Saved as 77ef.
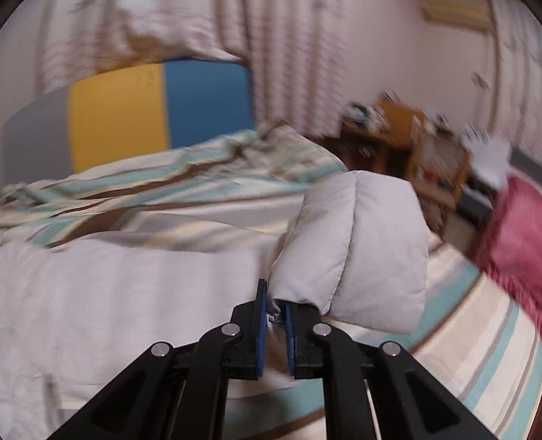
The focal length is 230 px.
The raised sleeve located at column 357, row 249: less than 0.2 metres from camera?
yes

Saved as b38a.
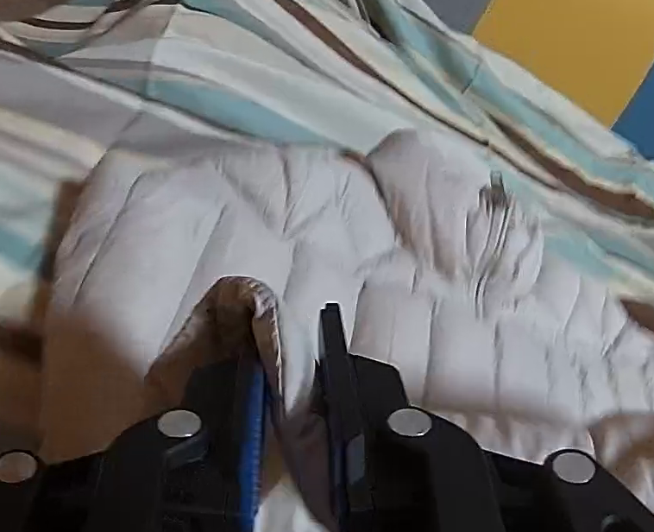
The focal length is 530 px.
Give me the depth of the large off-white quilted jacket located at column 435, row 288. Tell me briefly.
Depth: 0.338 metres.

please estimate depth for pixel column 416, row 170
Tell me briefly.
Maybe 0.365 metres.

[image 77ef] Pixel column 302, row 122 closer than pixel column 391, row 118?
yes

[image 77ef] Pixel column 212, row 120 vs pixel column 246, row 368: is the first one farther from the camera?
yes

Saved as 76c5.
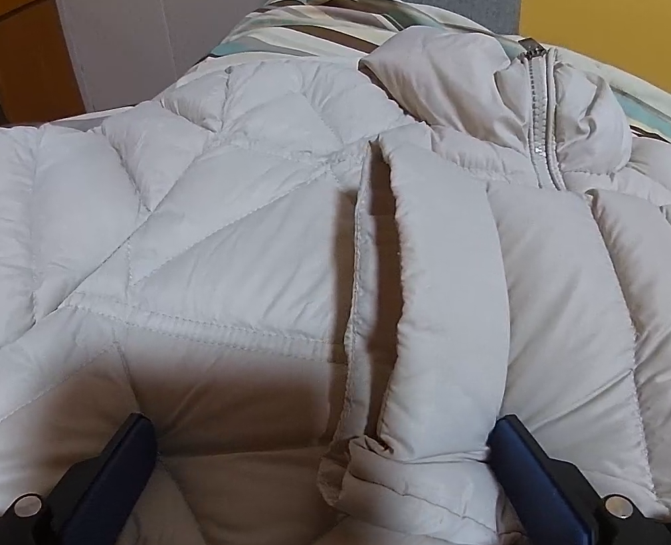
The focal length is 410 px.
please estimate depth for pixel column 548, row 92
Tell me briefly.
Maybe 0.166 metres.

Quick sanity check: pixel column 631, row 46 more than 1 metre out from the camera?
no

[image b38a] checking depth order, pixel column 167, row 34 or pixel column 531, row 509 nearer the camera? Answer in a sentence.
Pixel column 531, row 509 is nearer the lens.

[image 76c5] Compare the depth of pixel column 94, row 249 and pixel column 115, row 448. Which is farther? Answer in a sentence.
I'd go with pixel column 94, row 249.

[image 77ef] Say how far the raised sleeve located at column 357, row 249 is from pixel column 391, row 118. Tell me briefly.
About 1.775 metres, straight-line.

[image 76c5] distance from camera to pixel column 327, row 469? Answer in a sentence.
That's 0.083 metres.

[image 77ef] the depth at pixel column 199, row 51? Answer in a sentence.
I'd say 0.720 metres.

